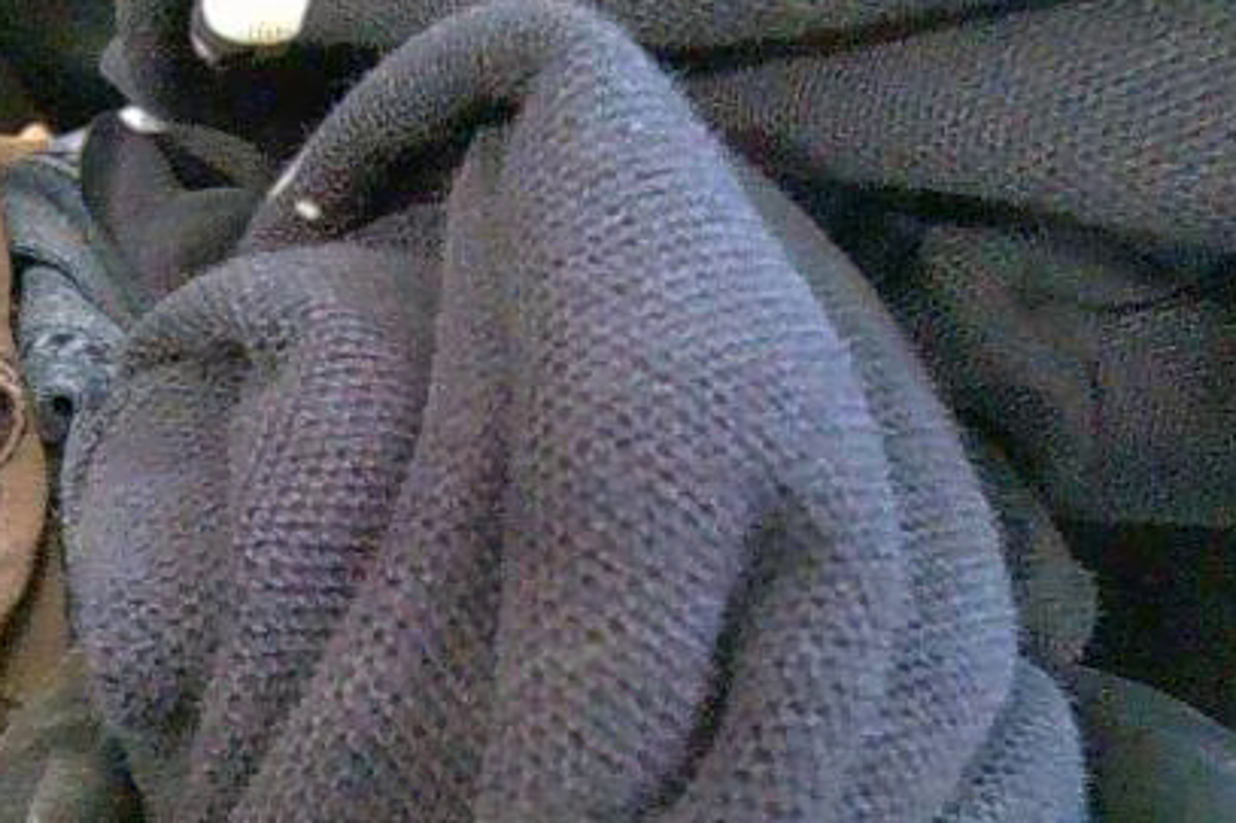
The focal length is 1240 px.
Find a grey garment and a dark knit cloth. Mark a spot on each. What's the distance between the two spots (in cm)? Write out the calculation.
Grey garment: pixel (77, 293), depth ≈ 24.8 cm
Dark knit cloth: pixel (602, 754), depth ≈ 5.6 cm
Gap in the image plane ≈ 10.9 cm
Depth gap = 24.8 - 5.6 = 19.2 cm
Distance = sqrt(gap in the image plane^2 + depth gap^2) = sqrt(10.9^2 + 19.2^2) = 22.1 cm
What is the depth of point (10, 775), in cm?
7.1
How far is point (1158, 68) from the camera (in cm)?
6.8
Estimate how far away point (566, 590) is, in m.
0.056
